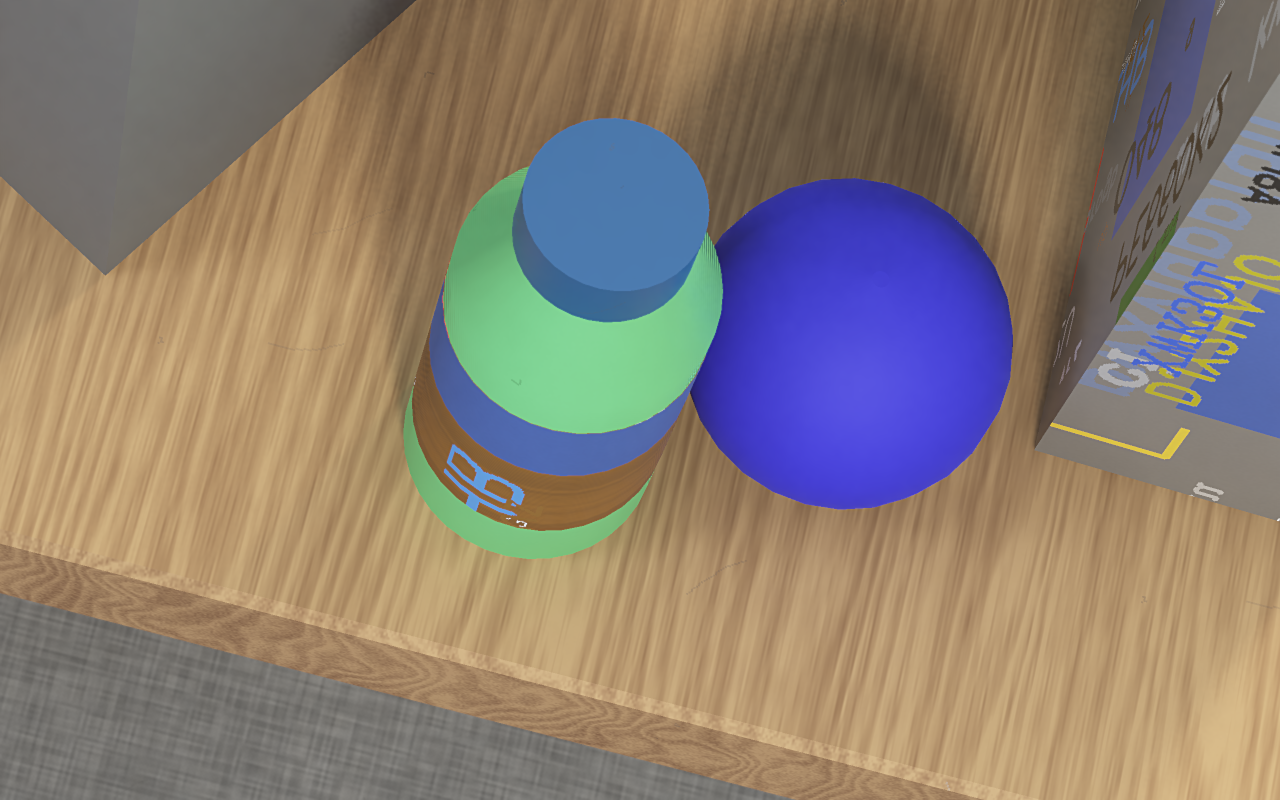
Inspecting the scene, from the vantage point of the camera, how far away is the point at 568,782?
1.49 metres

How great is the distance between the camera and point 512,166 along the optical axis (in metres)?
0.85

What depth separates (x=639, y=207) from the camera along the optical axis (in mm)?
735

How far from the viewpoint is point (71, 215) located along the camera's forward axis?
821 mm

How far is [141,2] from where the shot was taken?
73.0 cm

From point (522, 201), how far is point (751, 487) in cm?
11.9

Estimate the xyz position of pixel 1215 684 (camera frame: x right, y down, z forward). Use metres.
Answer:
(0.104, 0.051, 0.834)

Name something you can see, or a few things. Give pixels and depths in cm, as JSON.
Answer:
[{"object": "ball", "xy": [853, 344], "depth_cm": 78.7}]

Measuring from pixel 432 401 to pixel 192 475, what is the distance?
5.3 cm

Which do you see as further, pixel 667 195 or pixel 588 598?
pixel 588 598

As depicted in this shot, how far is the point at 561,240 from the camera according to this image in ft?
2.40

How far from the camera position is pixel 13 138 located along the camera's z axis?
2.674ft

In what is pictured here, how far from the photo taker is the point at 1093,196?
86.4 cm

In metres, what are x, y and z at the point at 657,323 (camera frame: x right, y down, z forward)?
(0.003, -0.012, 0.748)

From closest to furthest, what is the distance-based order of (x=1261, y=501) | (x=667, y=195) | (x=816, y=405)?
(x=667, y=195) → (x=816, y=405) → (x=1261, y=501)

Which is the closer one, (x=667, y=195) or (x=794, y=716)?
(x=667, y=195)

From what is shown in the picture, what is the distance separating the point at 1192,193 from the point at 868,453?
0.263 feet

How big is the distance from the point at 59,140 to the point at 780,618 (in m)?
0.15
